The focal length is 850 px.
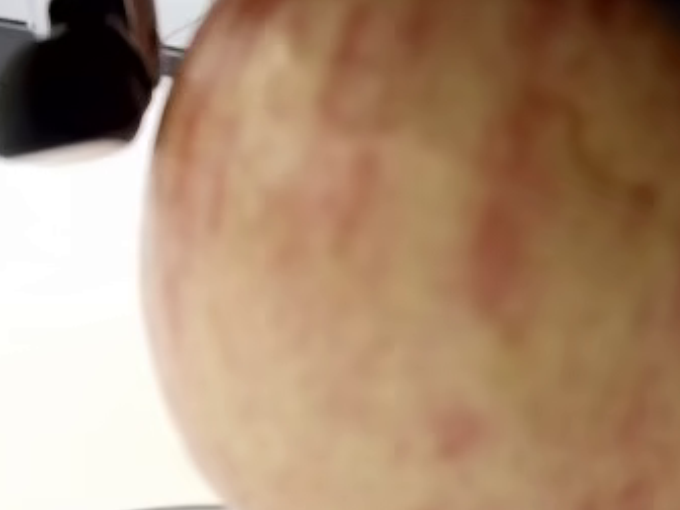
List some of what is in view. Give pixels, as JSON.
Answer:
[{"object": "apple", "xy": [537, 272]}]

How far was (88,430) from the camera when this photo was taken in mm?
303

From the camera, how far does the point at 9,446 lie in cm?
28.4

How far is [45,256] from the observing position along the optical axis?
0.446 metres

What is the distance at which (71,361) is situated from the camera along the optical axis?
0.348m
